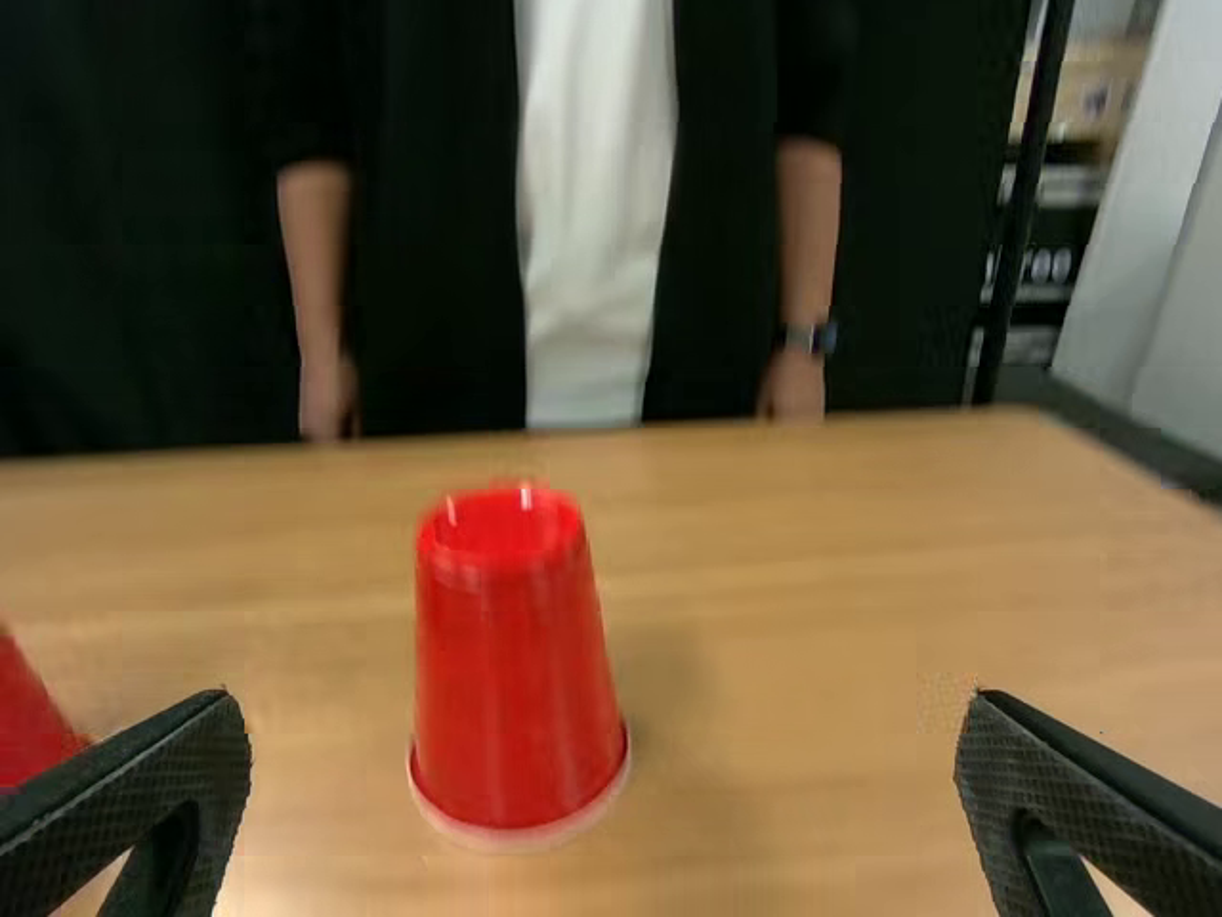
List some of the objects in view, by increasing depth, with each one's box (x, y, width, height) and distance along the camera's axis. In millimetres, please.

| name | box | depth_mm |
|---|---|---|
| red plastic cup | [409, 485, 221, 365] | 271 |
| wrist watch | [777, 321, 61, 36] | 690 |
| black metal pole | [972, 0, 103, 405] | 962 |
| cardboard box | [1010, 38, 138, 109] | 1999 |

